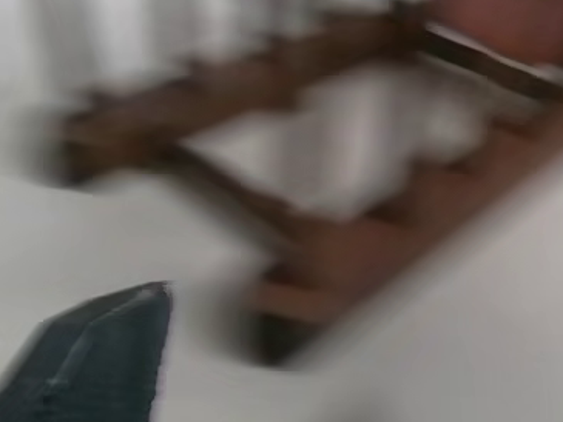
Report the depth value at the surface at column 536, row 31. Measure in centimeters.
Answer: around 23.0 centimeters
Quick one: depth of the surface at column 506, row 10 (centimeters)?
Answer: around 23.6 centimeters
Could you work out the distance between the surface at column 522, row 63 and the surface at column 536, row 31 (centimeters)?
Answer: around 1.6 centimeters
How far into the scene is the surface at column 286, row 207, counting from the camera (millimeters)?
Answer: around 168 millimeters
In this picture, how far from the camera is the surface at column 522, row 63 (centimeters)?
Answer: around 24.3 centimeters
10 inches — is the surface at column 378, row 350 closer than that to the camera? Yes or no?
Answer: yes
